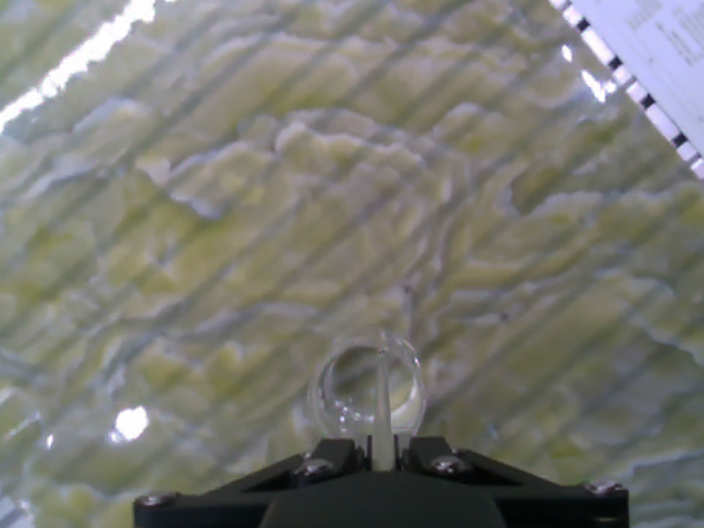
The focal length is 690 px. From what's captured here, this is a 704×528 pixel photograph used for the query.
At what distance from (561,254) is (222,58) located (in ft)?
1.023

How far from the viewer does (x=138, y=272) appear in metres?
0.573

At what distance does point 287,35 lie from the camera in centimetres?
55.2

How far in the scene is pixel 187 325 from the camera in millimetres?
571

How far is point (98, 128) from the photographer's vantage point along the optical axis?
570 millimetres

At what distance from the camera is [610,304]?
1.764 ft

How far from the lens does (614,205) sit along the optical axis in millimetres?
533

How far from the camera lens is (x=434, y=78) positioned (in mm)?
542

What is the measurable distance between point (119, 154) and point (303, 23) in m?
0.181

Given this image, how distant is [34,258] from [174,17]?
0.225m

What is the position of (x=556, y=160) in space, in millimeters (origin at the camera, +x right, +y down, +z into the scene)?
(162, -81, 536)

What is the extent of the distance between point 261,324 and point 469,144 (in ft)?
0.725

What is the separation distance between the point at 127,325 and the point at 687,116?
1.563 ft

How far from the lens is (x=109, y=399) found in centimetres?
58.1

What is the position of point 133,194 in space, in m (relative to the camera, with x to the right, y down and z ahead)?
(-0.175, -0.056, 0.570)

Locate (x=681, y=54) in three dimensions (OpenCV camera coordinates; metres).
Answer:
(0.256, -0.163, 0.522)

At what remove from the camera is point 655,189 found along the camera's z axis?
0.529 m

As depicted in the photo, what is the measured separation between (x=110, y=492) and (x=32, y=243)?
0.699ft

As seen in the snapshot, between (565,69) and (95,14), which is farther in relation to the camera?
(95,14)
